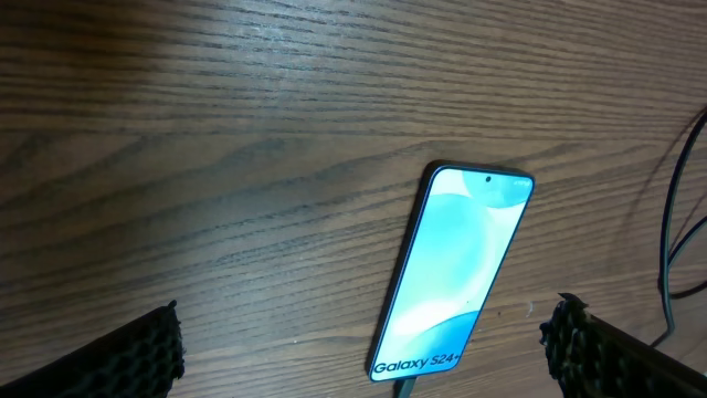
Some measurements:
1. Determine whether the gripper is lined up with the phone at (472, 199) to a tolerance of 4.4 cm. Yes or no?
no
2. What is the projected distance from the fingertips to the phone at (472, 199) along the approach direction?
Roughly 4 in.
